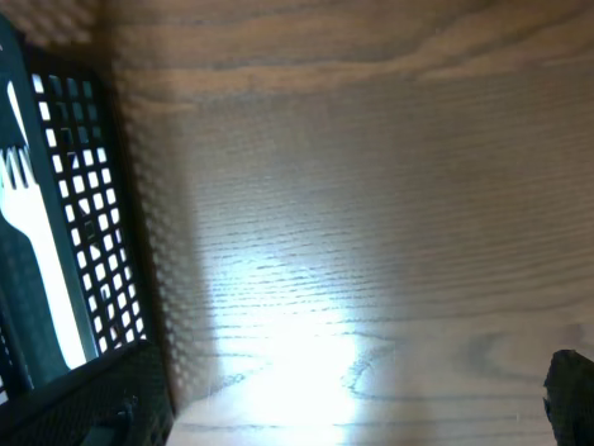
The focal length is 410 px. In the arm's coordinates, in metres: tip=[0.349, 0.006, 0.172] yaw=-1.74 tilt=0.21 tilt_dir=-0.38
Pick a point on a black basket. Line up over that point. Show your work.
Black basket: pixel (6, 360)
Spot straight below the gripper: (340, 217)
Offset right in the image ≈ -0.231 m
Offset up in the image ≈ -0.097 m
Image right, in the arm's axes = (cos(yaw), sin(yaw)) = (cos(-1.74), sin(-1.74)) = (-0.168, -0.986)
Image up, in the arm's axes = (-sin(yaw), cos(yaw)) = (0.986, -0.168)
Move = offset right × image right + offset up × image up = -0.231 × (-0.168, -0.986) + (-0.097) × (0.986, -0.168) = (-0.057, 0.244) m
Target = tip + move = (0.349, 0.006) + (-0.057, 0.244) = (0.292, 0.250) m
Length of the move = √((-0.057)² + 0.244²) = 0.251 m
Lined up already (within 0.02 m)? 0.251 ≥ 0.02, so no
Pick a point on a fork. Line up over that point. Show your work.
Fork: pixel (20, 202)
Spot straight below the gripper: (340, 217)
Offset right in the image ≈ -0.200 m
Offset up in the image ≈ 0.013 m
Image right, in the arm's axes = (cos(yaw), sin(yaw)) = (cos(-1.74), sin(-1.74)) = (-0.168, -0.986)
Image up, in the arm's axes = (-sin(yaw), cos(yaw)) = (0.986, -0.168)
Move = offset right × image right + offset up × image up = -0.200 × (-0.168, -0.986) + 0.013 × (0.986, -0.168) = (0.046, 0.195) m
Target = tip + move = (0.349, 0.006) + (0.046, 0.195) = (0.395, 0.201) m
Length of the move = √(0.046² + 0.195²) = 0.200 m
Lined up already (within 0.02 m)? 0.200 ≥ 0.02, so no
